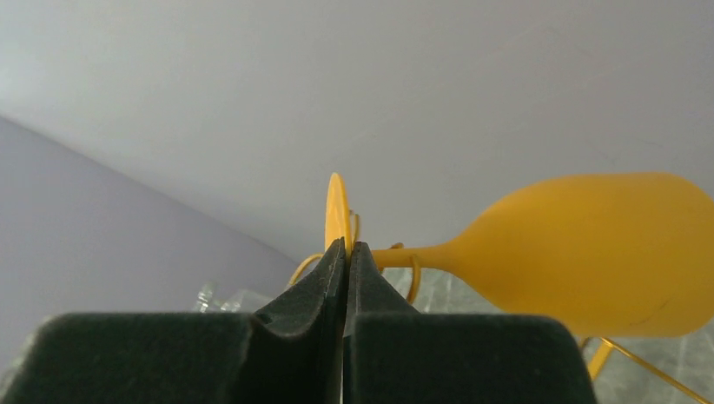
Estimate depth: the spot at <111, 52>. Tell me briefly.
Answer:
About 492 mm from the camera.
What's the camera depth reading for the spot at <619, 254>? Tell me briefly.
Answer:
About 154 mm.
I want to know how far the spot at <625, 275> is from the camera. Tell me briefly.
Answer:
Roughly 154 mm from the viewpoint.
Camera distance of the spot at <439, 91>? Tell me briefly.
Answer:
I'd say 355 mm.
Is the spot at <579, 319> nearer than 300 mm to the camera or not? (yes/no)
Answer:
yes
Which sits further from the lens, the spot at <382, 82> or the spot at <113, 140>? Tell me briefly.
Answer:
My answer is the spot at <113, 140>.
